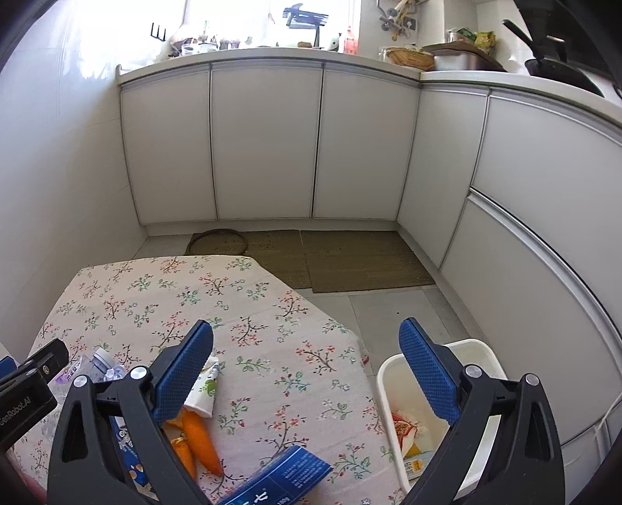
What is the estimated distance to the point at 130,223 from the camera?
2.722 ft

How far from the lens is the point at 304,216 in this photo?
3.336 feet

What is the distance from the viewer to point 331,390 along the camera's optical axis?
265 millimetres

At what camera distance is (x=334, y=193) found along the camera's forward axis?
0.966m

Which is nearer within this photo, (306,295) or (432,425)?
(432,425)

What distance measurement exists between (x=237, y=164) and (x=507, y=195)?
0.892m

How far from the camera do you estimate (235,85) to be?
65.9cm

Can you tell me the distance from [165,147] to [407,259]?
109.2cm

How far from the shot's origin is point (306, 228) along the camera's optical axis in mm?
1070

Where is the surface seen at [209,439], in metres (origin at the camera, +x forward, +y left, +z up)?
(0.185, 0.103, -0.194)

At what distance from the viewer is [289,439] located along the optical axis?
209mm

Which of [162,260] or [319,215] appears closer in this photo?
[162,260]

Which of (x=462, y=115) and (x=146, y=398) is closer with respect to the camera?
(x=146, y=398)

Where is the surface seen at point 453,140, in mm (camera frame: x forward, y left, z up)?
(609, -484, 384)

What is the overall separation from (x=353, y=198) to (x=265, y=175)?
0.380 meters

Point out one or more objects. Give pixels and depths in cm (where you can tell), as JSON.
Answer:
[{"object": "blue box", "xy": [280, 481]}, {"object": "red wrapper", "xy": [403, 427], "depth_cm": 35.8}, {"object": "carrots", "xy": [198, 439], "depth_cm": 17.6}, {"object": "white bin", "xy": [389, 388]}]

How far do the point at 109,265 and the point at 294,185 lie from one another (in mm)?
718

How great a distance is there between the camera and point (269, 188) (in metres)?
0.918
